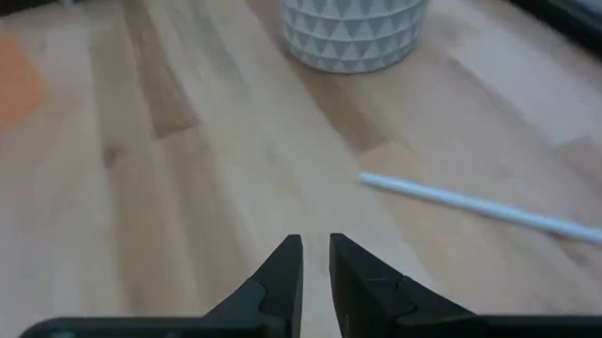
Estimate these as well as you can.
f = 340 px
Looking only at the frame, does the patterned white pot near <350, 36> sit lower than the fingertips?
no
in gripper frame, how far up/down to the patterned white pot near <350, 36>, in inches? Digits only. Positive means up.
2.9
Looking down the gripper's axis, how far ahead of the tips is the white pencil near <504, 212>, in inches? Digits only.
3.6
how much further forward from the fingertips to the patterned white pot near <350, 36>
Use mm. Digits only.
184
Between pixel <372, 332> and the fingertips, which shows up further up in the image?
the fingertips
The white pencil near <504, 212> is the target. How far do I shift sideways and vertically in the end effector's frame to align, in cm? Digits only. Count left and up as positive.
[-12.6, -3.1]
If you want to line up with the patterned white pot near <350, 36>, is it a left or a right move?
right
